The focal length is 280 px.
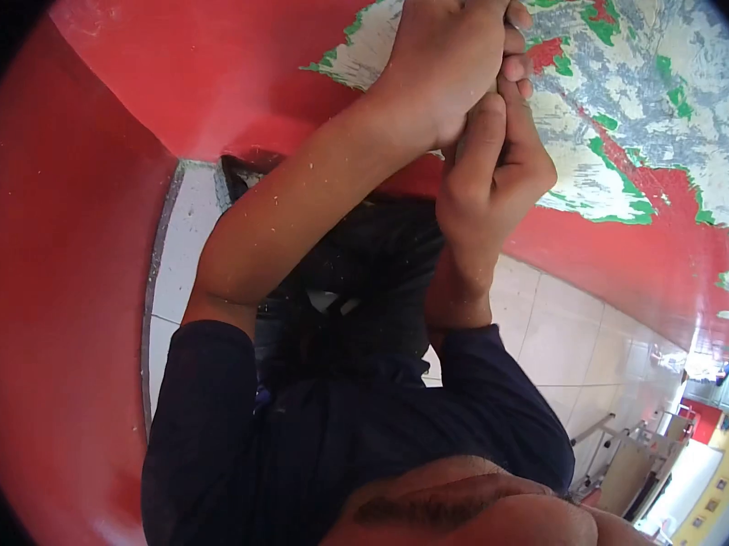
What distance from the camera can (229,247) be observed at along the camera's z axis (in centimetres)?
20.1

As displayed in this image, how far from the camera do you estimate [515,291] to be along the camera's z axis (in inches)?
36.27

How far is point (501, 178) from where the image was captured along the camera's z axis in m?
0.141

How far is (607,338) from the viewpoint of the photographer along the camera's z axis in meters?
1.193

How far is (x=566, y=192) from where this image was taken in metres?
0.336

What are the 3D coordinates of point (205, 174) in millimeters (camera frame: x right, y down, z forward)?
(-446, -278, 659)

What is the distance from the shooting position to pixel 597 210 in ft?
1.085

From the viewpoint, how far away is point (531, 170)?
131 millimetres

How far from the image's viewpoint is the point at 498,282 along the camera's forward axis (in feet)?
2.910

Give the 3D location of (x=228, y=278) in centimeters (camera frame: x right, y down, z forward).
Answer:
(-11.3, 0.4, 21.2)

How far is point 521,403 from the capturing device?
0.719ft

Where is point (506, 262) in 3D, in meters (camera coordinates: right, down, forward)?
(0.499, -0.041, 0.899)
